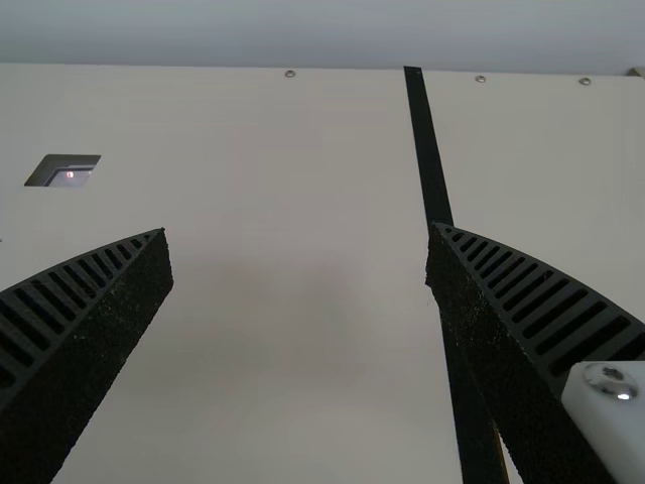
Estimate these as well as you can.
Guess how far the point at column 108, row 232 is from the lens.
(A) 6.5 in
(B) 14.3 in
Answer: B
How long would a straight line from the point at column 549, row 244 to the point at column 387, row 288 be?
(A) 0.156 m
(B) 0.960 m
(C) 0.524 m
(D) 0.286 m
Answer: A
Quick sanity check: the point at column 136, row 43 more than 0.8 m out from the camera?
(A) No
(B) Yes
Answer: A
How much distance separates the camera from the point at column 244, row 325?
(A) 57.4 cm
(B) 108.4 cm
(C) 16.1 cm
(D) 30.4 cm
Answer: D
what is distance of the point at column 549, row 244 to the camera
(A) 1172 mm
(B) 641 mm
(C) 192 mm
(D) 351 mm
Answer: D
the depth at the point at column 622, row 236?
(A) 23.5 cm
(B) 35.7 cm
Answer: B
